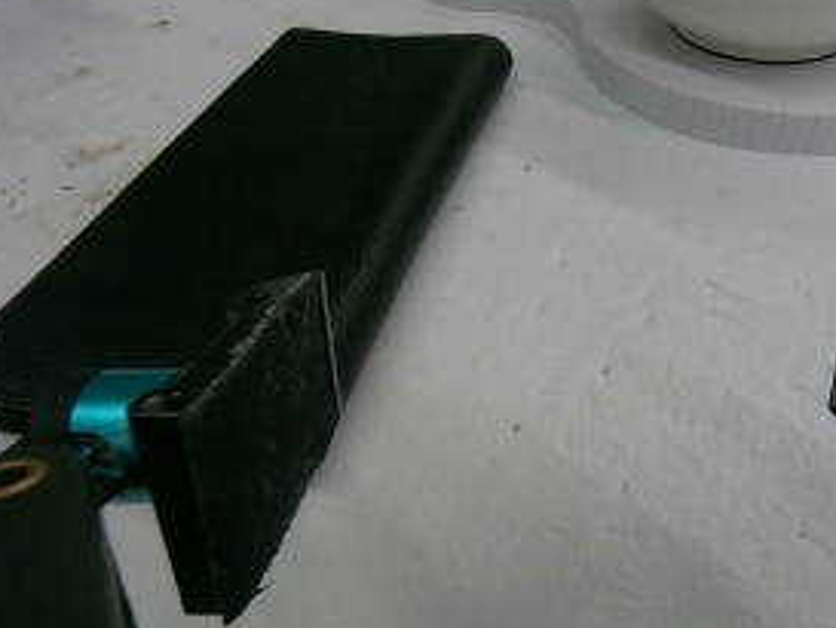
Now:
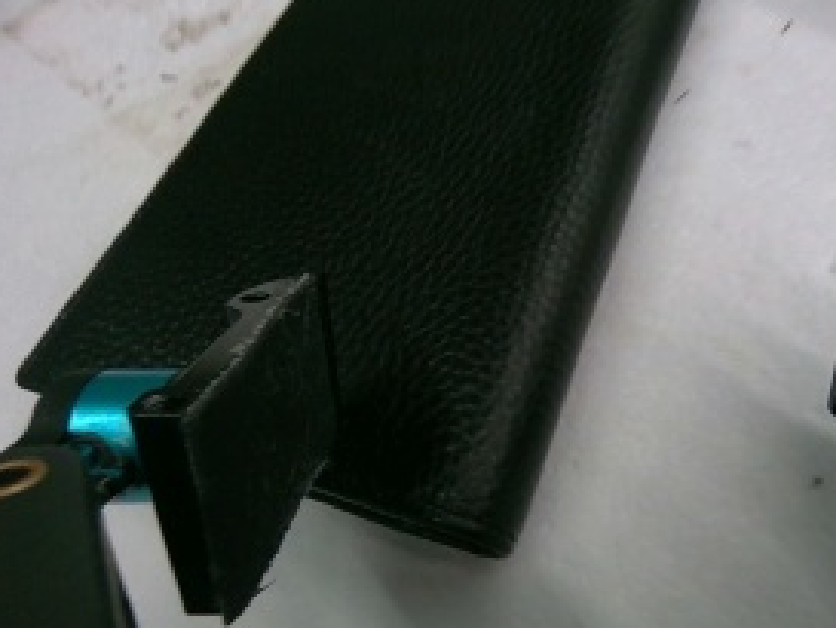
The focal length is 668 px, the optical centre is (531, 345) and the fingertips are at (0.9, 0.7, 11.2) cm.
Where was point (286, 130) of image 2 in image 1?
[167, 219]
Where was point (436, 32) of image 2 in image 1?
[284, 160]
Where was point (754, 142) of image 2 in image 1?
[499, 236]
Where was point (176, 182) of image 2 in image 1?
[76, 249]
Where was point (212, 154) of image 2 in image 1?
[107, 234]
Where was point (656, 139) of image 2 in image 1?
[437, 234]
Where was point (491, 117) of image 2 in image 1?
[317, 212]
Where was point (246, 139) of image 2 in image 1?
[135, 224]
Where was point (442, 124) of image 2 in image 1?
[283, 216]
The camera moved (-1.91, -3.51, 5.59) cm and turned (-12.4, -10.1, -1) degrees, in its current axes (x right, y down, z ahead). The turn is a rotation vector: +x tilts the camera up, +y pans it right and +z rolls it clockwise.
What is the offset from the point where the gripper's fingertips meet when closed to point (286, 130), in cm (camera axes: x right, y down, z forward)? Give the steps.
Same point in image 1: (167, 219)
Lens distortion: small
Corrected for the turn = (167, 219) rotated by (12.4, 10.1, 1) degrees = (293, 71)
Disparity in y = 71 − 130 = -59 px
Pixels from centre = 71 − 345 = -274 px
Depth = (focal length × move down − pixels from centre × move ahead) ÷ disparity = (668 × (-3.51) − (-274) × 5.59) ÷ (-59) = (-2344.68 − (-1531.66)) ÷ (-59) = -813.02 ÷ (-59) = 13.8 cm
Right of the camera = (x − centre x) × depth ÷ focal length = (286 − 531) × 13.8 ÷ 668 = -5.1 cm
Down from the camera = (y − centre y) × depth ÷ focal length = (130 − 345) × 13.8 ÷ 668 = -4.4 cm
From the fingertips = (right, down, depth) − fingertips = (-5.1, -4.4, 13.8) − (0.9, 0.7, 11.2) = (-6.0, -5.1, 2.6) cm
Would the fingertips close on that exact spot? no
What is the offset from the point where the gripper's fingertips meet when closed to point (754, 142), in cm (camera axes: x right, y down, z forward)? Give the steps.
Same point in image 1: (499, 236)
Lens distortion: small
Corrected for the turn = (499, 236) rotated by (12.4, 10.1, 1) degrees = (623, 78)
Disparity in x = 623 − 754 = -131 px
Pixels from centre = 623 − 531 = 92 px
Depth = (focal length × move right − pixels from centre × move ahead) ÷ disparity = (668 × (-1.91) − 92 × 5.59) ÷ (-131) = (-1275.88 − 514.28) ÷ (-131) = -1790.16 ÷ (-131) = 13.7 cm
Right of the camera = (x − centre x) × depth ÷ focal length = (754 − 531) × 13.7 ÷ 668 = 4.6 cm
Down from the camera = (y − centre y) × depth ÷ focal length = (142 − 345) × 13.7 ÷ 668 = -4.2 cm
From the fingertips = (right, down, depth) − fingertips = (4.6, -4.2, 13.7) − (0.9, 0.7, 11.2) = (3.7, -4.9, 2.5) cm
Would the fingertips close on that exact spot? no
